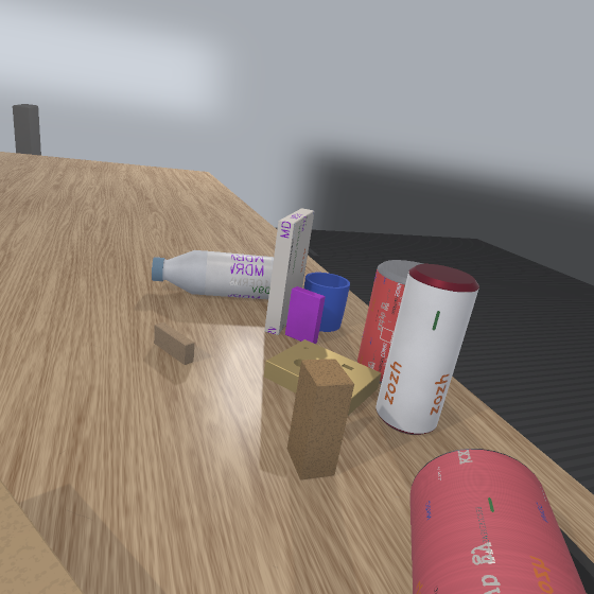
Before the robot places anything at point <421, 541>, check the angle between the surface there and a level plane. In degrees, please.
76
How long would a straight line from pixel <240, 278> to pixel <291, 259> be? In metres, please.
0.103
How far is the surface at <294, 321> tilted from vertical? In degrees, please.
0
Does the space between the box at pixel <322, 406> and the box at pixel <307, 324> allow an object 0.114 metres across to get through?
yep
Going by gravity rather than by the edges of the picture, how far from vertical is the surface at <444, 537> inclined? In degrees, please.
39
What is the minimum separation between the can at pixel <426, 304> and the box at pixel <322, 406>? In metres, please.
0.066
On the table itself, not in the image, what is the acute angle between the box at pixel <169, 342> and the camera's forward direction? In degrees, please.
52
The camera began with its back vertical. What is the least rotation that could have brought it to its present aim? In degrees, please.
21
